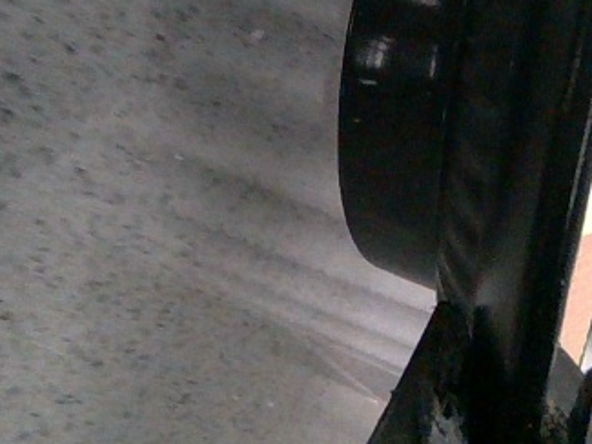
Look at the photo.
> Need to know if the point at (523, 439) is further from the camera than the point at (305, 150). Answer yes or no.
No
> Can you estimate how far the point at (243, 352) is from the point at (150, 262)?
Around 8.5 cm
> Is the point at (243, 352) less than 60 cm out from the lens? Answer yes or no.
Yes
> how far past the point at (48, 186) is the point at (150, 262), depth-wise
Around 4.3 cm
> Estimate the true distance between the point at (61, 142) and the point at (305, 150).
Around 11.8 cm
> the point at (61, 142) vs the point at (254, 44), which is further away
The point at (254, 44)
